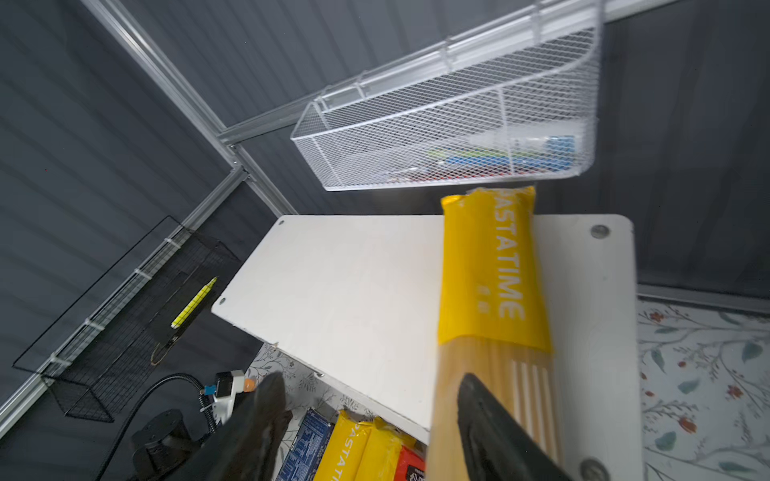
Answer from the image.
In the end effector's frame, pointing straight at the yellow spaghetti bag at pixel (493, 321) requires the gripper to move down.
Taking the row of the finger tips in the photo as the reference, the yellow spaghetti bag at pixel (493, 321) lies above it.
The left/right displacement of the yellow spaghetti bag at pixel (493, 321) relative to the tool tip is 7.8 cm right.
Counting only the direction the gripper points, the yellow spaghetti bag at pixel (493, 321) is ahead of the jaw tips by 7.4 cm.
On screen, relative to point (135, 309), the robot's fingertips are lower.
